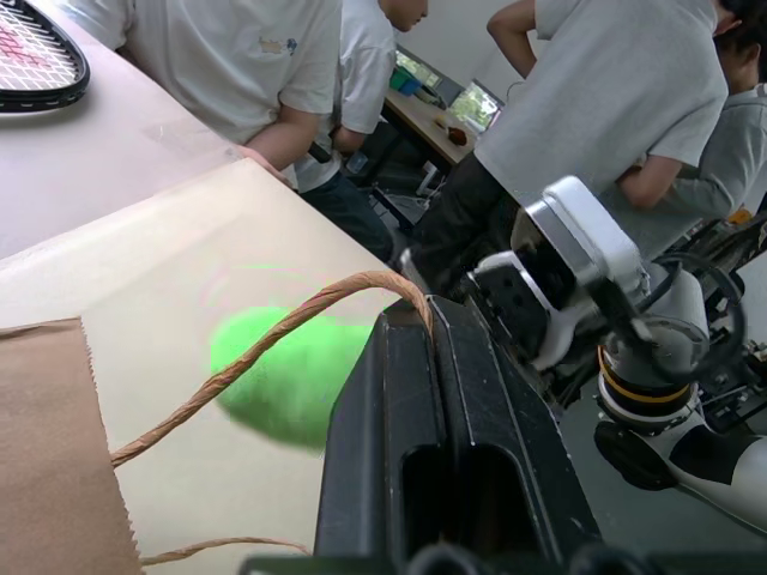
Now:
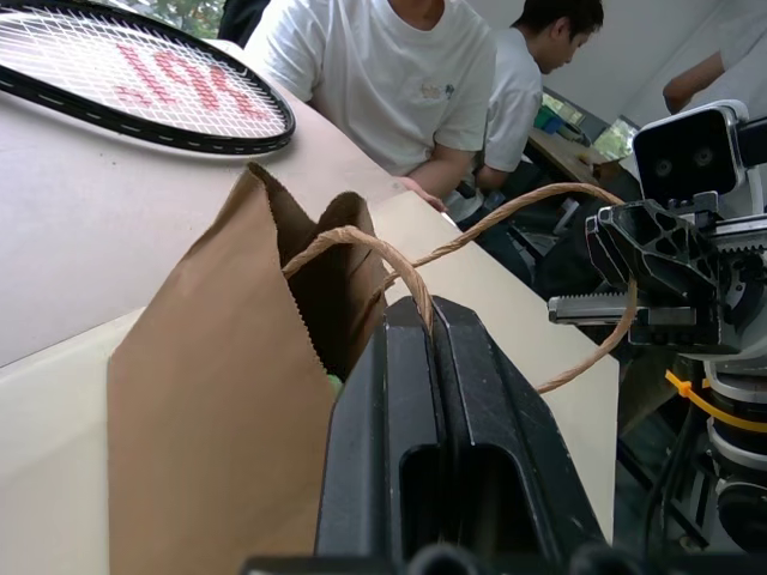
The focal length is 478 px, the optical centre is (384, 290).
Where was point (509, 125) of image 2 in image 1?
[365, 84]
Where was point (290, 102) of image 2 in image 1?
[84, 45]
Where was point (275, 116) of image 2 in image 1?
[60, 63]
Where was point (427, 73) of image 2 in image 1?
[265, 24]
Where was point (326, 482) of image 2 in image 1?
on the gripper
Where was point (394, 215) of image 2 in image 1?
[227, 187]
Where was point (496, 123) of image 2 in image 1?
[351, 82]
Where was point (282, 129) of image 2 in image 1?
[69, 81]
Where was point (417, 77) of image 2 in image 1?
[254, 27]
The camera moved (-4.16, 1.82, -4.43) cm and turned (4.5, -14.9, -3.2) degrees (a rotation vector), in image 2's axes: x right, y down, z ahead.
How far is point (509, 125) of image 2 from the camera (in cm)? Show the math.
Match in image 1: (365, 84)
Lens distortion: small
Corrected for the turn = (365, 84) rotated by (-4.5, 14.9, 3.2) degrees = (500, 125)
Disparity in x = 500 - 509 = -9 px, too small to triangulate
Depth ≈ 113.1 cm
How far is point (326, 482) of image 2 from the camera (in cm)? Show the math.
Match in image 1: it moves with the camera, so can't triangulate
Depth ≈ 6.0 cm
